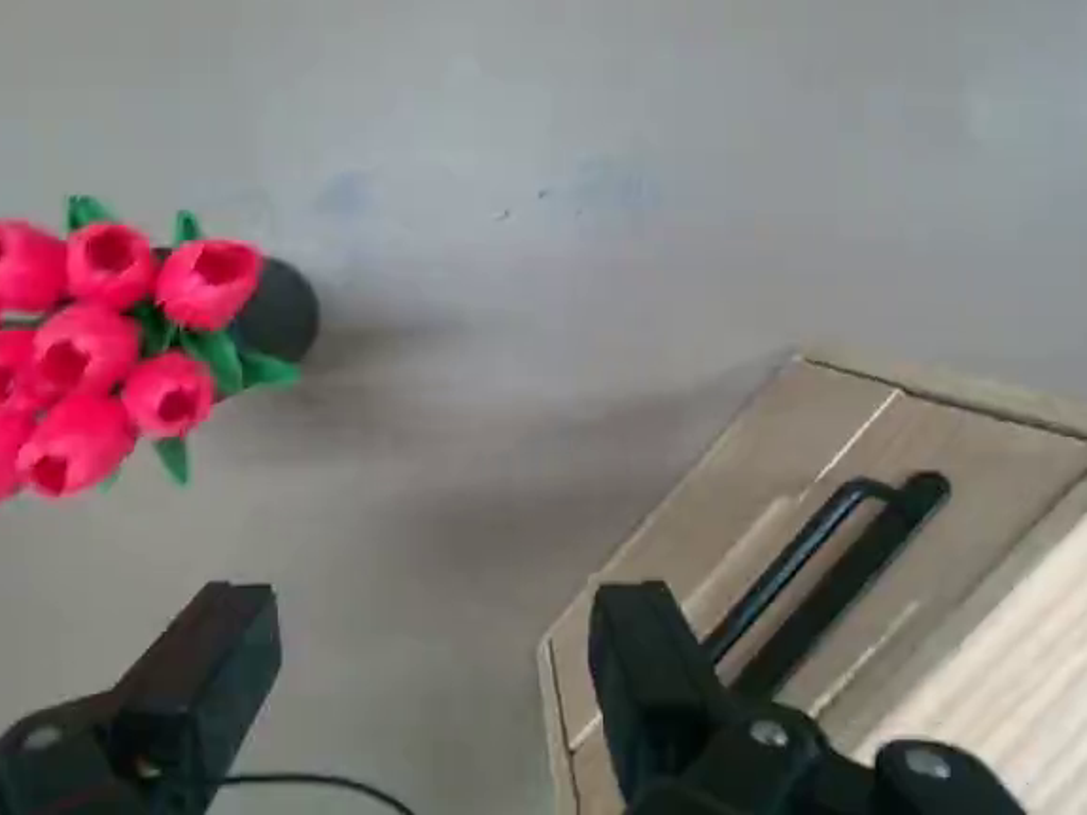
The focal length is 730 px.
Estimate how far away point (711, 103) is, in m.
0.569
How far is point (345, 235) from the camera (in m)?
0.582
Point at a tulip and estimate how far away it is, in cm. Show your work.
Position in the image: (14, 261)
Endpoints: (10, 220), (10, 307)
Span in pixels = 307 − 220 = 87 px
Physical span ≈ 3.1 cm
Distance = focal length × physical span / span in pixels = 730 × 3.1 / 87 = 26.0 cm
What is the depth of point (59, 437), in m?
0.259
